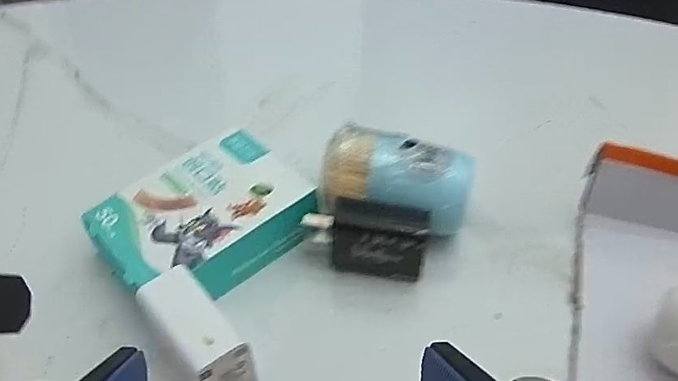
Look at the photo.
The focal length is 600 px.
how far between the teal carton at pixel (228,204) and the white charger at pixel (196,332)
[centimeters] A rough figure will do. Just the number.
8
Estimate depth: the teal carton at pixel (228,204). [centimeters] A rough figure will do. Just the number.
29
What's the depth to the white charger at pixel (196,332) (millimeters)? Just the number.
231
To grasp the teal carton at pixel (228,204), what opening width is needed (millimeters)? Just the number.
100
